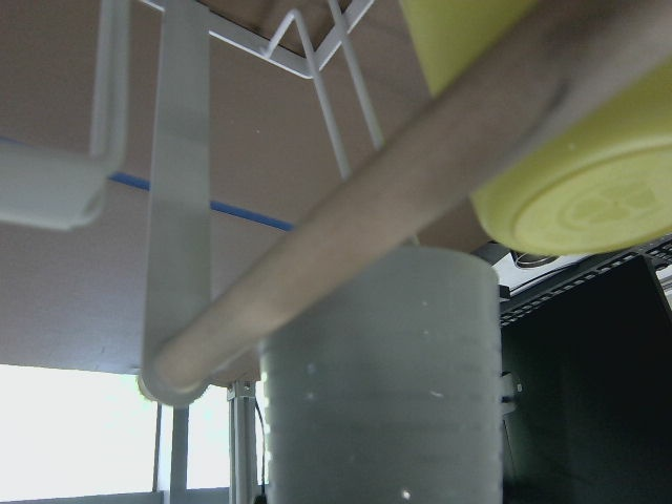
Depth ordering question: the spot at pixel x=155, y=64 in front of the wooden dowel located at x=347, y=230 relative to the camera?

No

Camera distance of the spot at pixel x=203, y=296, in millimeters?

145 mm

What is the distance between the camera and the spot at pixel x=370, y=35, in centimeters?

24.3 cm

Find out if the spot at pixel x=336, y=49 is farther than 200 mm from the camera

Yes

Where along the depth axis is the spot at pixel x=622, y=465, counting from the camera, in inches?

16.2 in

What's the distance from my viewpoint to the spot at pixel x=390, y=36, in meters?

0.245 m

